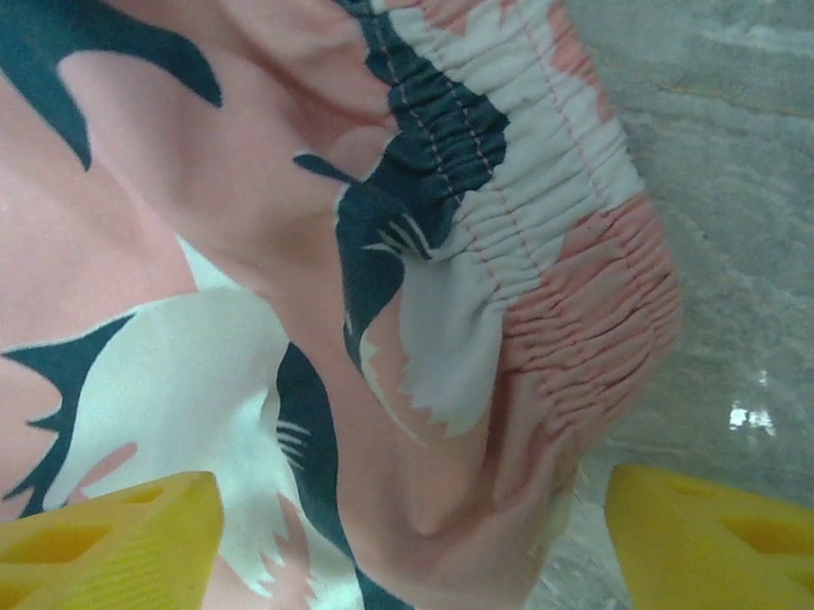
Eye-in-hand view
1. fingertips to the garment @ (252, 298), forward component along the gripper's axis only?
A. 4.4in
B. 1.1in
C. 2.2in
B
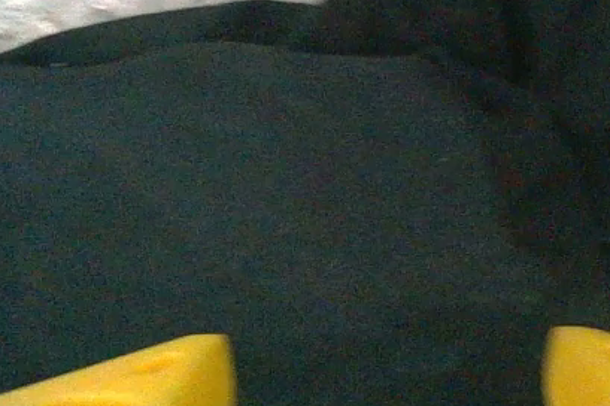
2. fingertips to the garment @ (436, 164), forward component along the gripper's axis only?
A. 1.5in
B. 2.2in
A
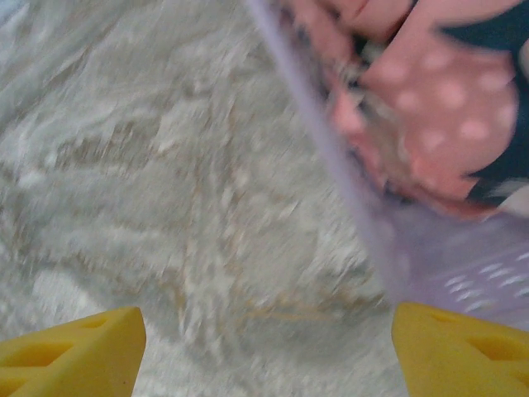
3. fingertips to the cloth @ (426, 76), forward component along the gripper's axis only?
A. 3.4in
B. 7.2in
A
